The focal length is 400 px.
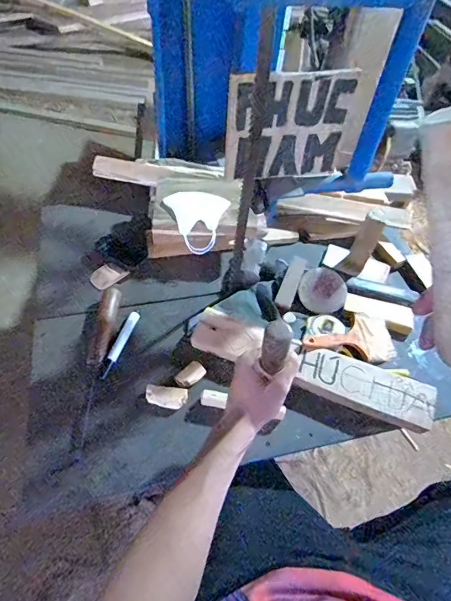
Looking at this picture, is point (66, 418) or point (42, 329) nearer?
point (66, 418)

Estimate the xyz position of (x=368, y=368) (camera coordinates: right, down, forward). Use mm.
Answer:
(230, 110, 641)

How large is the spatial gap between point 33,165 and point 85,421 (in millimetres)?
2034

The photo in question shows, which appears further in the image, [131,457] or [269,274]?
[269,274]

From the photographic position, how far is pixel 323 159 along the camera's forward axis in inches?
24.15

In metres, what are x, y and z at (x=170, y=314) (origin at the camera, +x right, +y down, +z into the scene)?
(-0.102, 0.025, 0.742)

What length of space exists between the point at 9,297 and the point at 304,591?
1588 millimetres

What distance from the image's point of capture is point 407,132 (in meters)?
1.57

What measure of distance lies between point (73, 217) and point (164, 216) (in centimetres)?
25.6

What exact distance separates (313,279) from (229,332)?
212 millimetres

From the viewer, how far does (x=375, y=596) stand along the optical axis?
0.47 meters

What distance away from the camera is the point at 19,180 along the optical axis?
2.11m

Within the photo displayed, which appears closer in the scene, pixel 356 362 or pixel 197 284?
pixel 356 362

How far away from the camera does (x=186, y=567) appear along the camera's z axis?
392mm

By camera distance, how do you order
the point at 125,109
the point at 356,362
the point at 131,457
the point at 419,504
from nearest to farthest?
1. the point at 131,457
2. the point at 356,362
3. the point at 419,504
4. the point at 125,109

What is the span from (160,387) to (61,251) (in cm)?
37.4

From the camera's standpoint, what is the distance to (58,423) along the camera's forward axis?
0.59 metres

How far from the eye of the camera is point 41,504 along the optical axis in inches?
19.95

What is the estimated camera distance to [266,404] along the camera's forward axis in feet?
1.58

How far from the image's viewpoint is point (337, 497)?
126.3 cm

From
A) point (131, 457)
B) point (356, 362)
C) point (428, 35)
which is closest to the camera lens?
point (131, 457)

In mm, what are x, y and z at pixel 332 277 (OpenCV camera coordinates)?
(206, -44, 769)

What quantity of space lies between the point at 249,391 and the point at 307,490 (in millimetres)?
940
